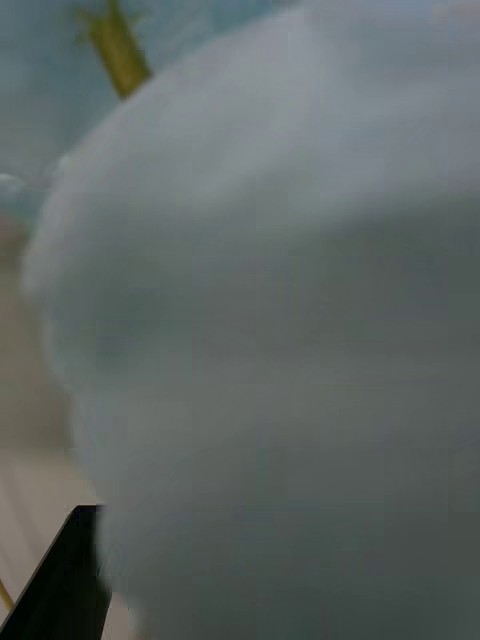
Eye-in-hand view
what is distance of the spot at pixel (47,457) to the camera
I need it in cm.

That's 14.9 cm.

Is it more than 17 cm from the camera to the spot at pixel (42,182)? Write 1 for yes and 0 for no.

0

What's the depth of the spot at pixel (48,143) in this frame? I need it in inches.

Roughly 5.2 in.

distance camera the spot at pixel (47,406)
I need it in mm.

I'd say 146 mm.

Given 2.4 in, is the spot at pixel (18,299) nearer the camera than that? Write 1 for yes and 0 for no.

0

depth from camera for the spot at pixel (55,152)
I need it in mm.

Roughly 131 mm.

